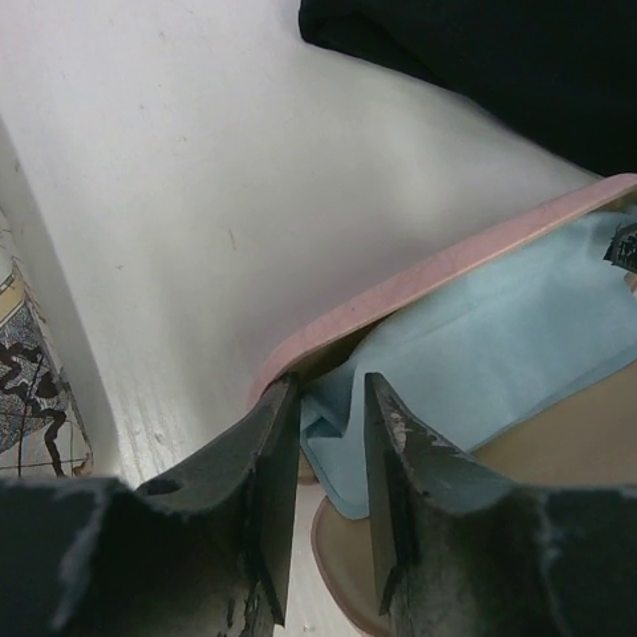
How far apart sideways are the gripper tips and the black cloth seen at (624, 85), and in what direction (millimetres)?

Right: 116mm.

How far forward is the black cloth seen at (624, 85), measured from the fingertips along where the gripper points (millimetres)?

117mm.

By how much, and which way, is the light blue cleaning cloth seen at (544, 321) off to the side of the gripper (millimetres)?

Right: 73mm.

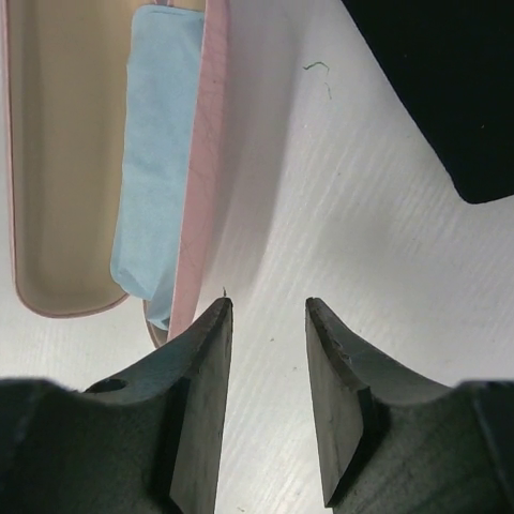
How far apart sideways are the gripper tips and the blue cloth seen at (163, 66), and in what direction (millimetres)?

Left: 46mm.

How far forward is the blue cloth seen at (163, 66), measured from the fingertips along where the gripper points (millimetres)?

99mm.

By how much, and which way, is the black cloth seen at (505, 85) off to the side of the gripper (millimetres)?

Right: 86mm.

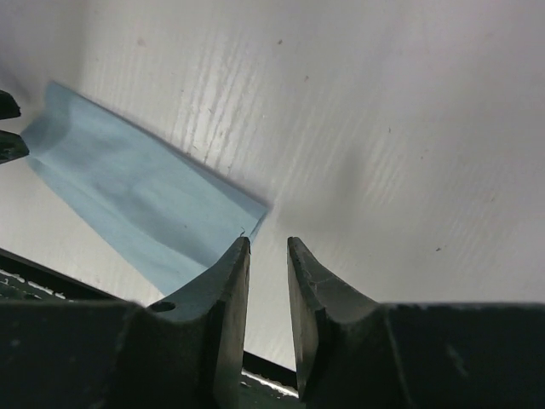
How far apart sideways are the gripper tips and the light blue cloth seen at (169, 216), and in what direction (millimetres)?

Left: 57mm.

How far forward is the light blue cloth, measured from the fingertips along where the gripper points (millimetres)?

33mm.

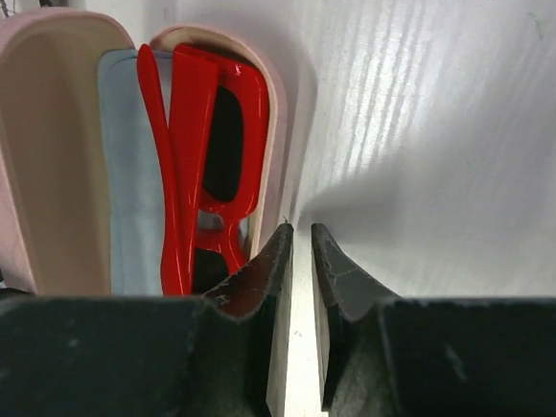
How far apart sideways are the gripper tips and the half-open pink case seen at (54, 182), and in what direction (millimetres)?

Left: 81mm.

